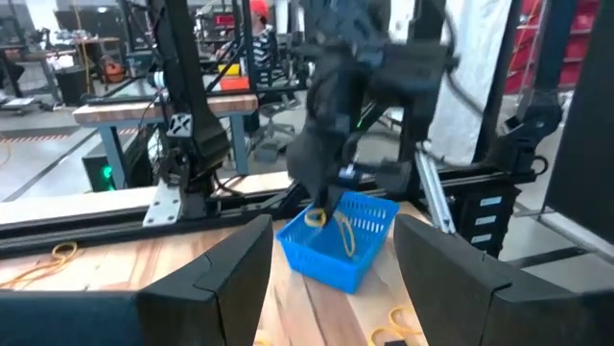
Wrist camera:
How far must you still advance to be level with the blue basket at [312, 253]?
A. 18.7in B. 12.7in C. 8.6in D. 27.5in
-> C. 8.6in
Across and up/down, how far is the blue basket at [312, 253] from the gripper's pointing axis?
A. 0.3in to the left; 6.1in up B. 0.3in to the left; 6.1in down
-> B. 0.3in to the left; 6.1in down
